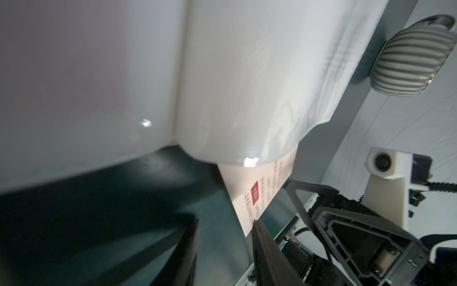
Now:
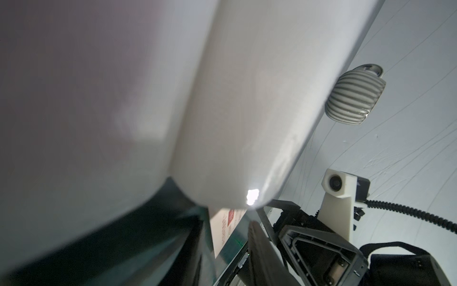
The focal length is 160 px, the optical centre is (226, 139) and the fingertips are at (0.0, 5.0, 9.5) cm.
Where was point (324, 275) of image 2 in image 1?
[369, 262]
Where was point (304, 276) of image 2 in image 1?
[344, 262]
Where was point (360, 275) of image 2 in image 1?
[418, 267]
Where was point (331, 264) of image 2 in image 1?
[378, 251]
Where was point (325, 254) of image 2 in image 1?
[370, 239]
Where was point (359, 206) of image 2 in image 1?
[416, 189]
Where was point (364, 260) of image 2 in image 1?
[424, 249]
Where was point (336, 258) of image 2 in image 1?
[385, 245]
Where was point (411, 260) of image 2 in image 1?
out of view
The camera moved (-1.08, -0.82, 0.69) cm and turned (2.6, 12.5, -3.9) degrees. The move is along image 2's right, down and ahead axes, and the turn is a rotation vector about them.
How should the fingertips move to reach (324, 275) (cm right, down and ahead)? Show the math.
Match in image 1: (369, 262)
Lens distortion: small
With the camera's turn undone = (369, 262) rotated by (-2.6, -12.5, 3.9) degrees = (312, 262)
Parallax in y = 262 - 275 = -13 px
Pixels from centre = 262 - 139 = 123 px
Depth = (focal length * move down - pixels from centre * move ahead) / parallax = (160 * (-0.82) - 123 * 0.69) / (-13) = (-131.2 - 84.87) / (-13) = -216.07 / (-13) = 16.6 cm
Right of the camera ≈ 10.2 cm
Down from the camera ≈ 13.3 cm
Offset = (right, down, depth) - fingertips = (10.2, 13.3, 16.6) - (0.0, 5.0, 9.5) = (10.2, 8.3, 7.1) cm
Is that point where the fingertips would close? no
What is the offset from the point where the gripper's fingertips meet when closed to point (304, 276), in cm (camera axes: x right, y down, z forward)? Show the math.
Match in image 1: (344, 262)
Lens distortion: small, but non-square pixels can throw off triangulation
Estimated depth ≈ 16.8 cm
Right of the camera ≈ 8.2 cm
Down from the camera ≈ 13.6 cm
Offset = (right, down, depth) - fingertips = (8.2, 13.6, 16.8) - (0.0, 5.0, 9.5) = (8.2, 8.6, 7.3) cm
Is that point where the fingertips would close? no
